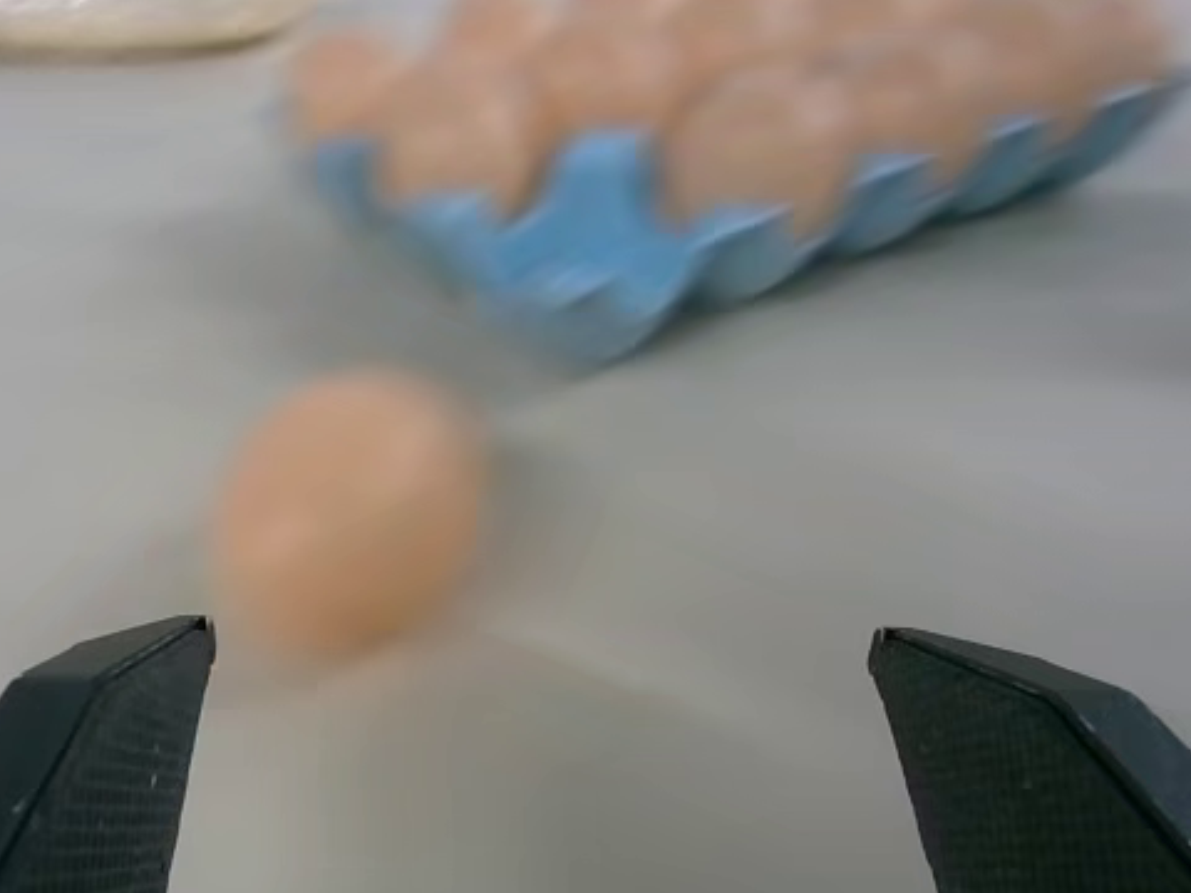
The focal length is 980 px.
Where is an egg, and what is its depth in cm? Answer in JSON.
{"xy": [353, 504], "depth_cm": 14.0}
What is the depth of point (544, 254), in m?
0.222
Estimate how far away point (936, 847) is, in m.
0.090
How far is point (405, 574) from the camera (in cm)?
14.7
